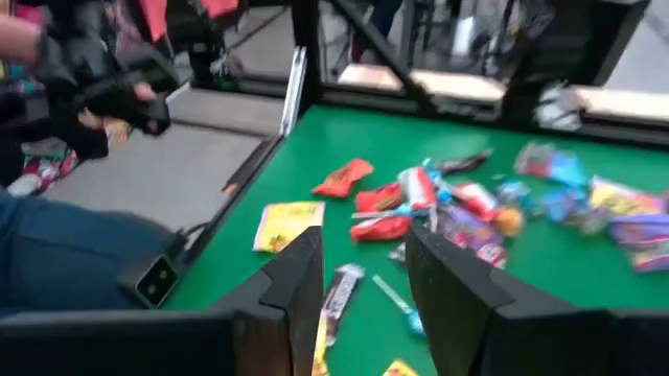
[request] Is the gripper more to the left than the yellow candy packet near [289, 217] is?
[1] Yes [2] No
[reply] [2]
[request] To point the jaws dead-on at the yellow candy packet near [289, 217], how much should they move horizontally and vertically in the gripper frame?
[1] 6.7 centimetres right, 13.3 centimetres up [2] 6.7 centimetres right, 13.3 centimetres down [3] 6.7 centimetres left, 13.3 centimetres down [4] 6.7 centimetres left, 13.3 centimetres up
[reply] [3]
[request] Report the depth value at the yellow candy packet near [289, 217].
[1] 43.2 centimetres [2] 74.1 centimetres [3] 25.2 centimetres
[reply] [1]
